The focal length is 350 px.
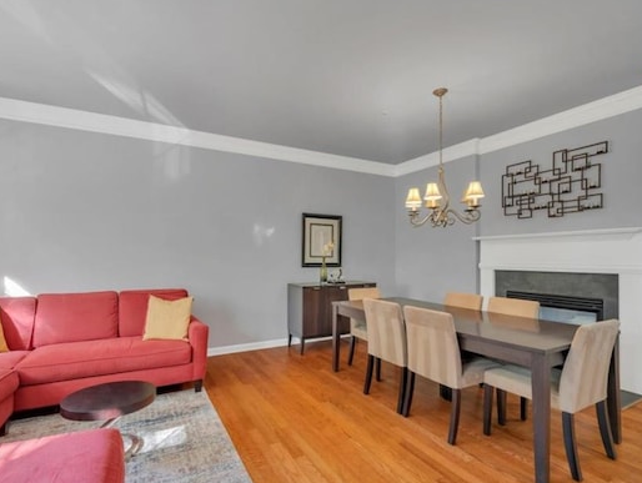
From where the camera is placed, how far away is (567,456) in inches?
75.1

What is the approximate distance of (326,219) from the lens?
16.5 ft

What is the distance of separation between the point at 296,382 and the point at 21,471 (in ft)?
7.70

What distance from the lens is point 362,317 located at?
3.31 m

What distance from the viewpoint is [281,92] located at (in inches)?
127

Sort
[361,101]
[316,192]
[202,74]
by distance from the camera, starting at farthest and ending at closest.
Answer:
[316,192] > [361,101] > [202,74]

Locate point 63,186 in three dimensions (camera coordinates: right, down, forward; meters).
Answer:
(-2.65, -0.56, 3.50)

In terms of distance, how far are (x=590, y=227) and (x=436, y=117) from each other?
186cm

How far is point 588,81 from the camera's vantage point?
119 inches

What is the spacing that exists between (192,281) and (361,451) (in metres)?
2.74

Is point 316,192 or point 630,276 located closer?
point 630,276

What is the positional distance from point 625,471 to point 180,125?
470 centimetres

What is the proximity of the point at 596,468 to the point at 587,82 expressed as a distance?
2933 millimetres

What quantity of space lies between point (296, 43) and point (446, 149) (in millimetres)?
2999

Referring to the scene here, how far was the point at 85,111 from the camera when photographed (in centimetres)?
356

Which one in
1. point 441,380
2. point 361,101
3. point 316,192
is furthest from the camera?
point 316,192

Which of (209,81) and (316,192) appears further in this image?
(316,192)

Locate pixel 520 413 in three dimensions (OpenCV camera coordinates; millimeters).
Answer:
(1517, 1320, 2641)

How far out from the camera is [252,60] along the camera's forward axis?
2.69m

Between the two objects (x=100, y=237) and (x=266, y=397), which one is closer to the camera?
(x=266, y=397)

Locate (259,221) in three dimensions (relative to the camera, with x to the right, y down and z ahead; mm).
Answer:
(-819, -256, 4531)

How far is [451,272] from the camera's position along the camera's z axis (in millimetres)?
4728

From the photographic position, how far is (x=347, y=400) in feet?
9.59
